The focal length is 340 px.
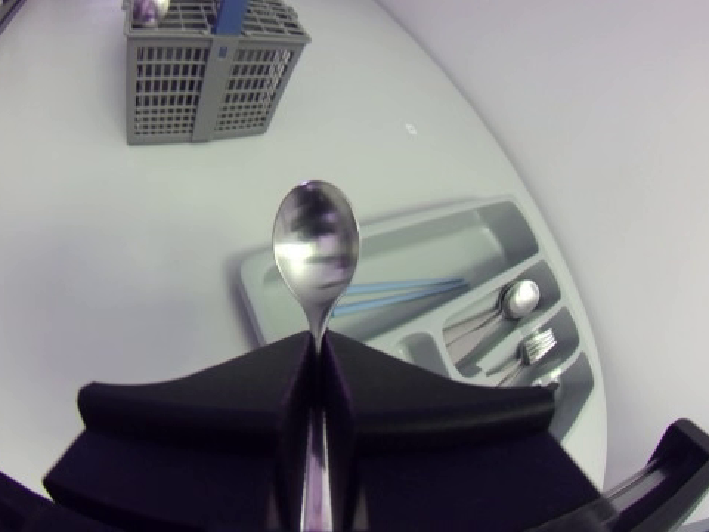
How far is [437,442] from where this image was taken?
0.043 meters

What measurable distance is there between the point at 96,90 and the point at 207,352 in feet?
0.976

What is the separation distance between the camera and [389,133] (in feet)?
1.391

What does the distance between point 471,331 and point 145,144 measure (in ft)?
1.198

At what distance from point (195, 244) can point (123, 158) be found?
0.109 m

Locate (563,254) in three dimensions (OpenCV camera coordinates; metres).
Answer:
(0.405, -0.016, 0.559)

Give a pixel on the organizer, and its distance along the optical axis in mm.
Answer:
[483, 235], 422 mm

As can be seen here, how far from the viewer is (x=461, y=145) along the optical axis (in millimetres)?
513

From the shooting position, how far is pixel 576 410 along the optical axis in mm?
306

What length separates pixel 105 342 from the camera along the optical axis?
0.175 meters

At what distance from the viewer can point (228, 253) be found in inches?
9.73

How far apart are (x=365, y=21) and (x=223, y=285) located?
2.299 feet

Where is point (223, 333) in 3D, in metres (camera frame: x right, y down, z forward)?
(-0.091, 0.048, 0.221)

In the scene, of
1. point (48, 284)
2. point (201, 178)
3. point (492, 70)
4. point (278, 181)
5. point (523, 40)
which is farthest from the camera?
point (492, 70)

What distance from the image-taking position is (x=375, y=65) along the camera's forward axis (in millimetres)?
511

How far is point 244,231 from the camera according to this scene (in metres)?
0.262

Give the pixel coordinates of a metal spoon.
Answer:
(312, 259)

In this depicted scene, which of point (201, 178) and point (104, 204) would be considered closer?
point (104, 204)

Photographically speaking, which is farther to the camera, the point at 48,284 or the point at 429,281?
the point at 429,281
